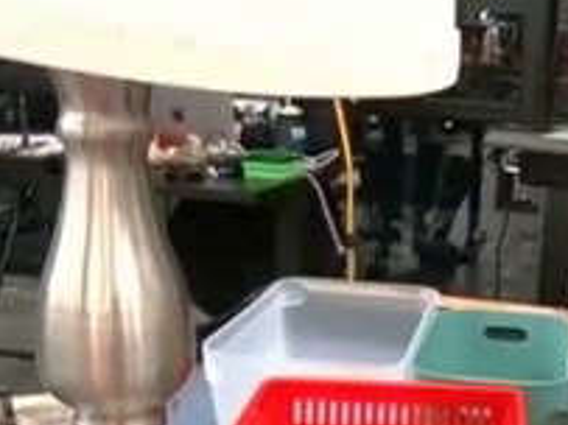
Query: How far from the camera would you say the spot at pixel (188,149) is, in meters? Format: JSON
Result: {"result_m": 2.365}
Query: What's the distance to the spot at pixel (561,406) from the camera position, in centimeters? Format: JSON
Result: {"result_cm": 52.4}
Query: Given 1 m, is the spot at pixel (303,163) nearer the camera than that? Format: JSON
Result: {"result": false}
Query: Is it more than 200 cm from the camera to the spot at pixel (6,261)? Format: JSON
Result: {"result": true}
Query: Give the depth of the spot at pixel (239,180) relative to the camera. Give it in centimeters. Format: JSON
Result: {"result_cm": 220.8}
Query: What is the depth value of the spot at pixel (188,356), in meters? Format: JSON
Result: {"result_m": 0.384}
